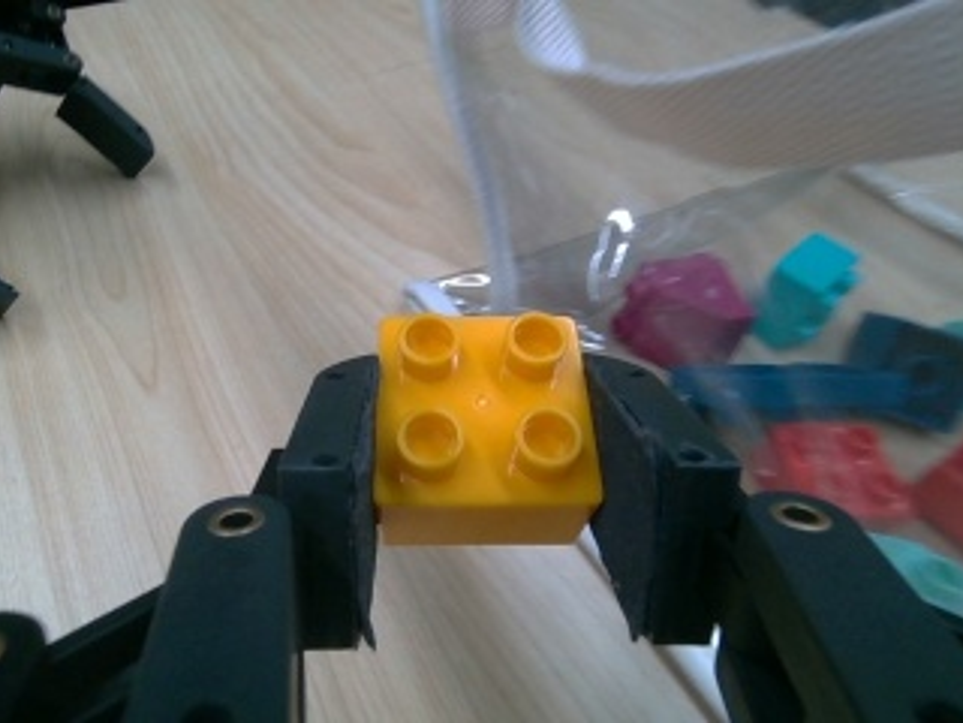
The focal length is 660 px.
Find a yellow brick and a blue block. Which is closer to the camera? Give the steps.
Yellow brick: at (486, 468), depth ≈ 9.4 cm
Blue block: at (814, 275), depth ≈ 22.8 cm
Comparison: 9.4 < 22.8
Closer: yellow brick
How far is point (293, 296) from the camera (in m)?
0.25
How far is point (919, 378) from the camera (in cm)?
21.8
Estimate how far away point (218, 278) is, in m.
0.26
